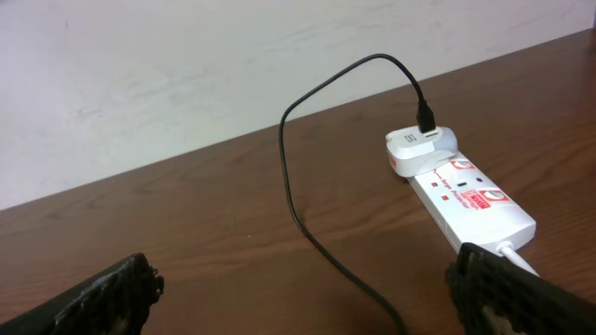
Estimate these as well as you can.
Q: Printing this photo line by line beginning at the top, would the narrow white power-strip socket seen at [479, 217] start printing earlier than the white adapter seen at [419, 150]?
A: no
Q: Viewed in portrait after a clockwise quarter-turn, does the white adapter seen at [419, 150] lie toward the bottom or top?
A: bottom
